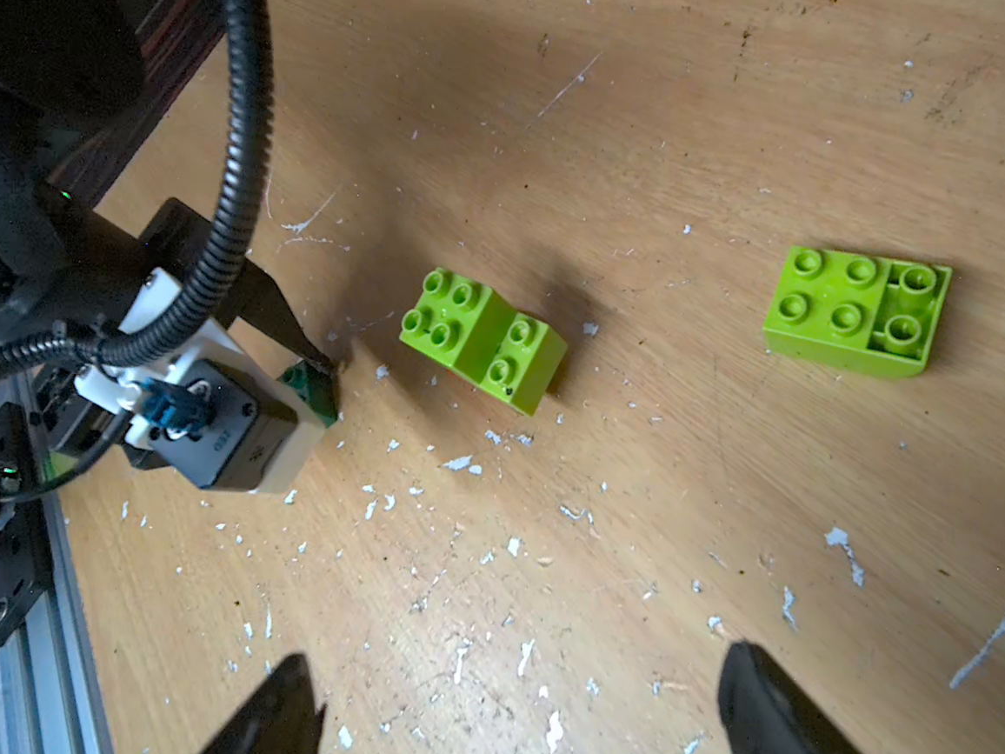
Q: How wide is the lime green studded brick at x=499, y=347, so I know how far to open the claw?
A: 3.2 cm
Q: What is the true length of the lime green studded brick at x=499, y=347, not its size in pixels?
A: 5.9 cm
